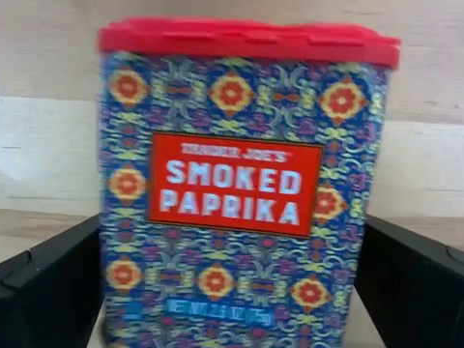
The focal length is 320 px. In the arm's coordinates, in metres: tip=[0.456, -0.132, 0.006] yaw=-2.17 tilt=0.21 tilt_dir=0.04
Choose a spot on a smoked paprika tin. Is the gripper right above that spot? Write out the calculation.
Smoked paprika tin: pixel (243, 184)
Going straight down, the gripper lands at: (235, 226)
Error right in the image ≈ 0.002 m
Error up in the image ≈ 0.023 m
Image right, in the arm's axes = (cos(yaw), sin(yaw)) = (cos(-2.17), sin(-2.17)) = (-0.564, -0.826)
Image up, in the arm's axes = (-sin(yaw), cos(yaw)) = (0.826, -0.564)
Move = error right × image right + error up × image up = 0.002 × (-0.564, -0.826) + 0.023 × (0.826, -0.564) = (0.018, -0.015) m
New position = tip + move = (0.456, -0.132) + (0.018, -0.015) = (0.474, -0.147) m
Distance to move = √(0.018² + (-0.015)²) = 0.023 m
Lined up (within 0.02 m)? 0.023 ≥ 0.02, so no
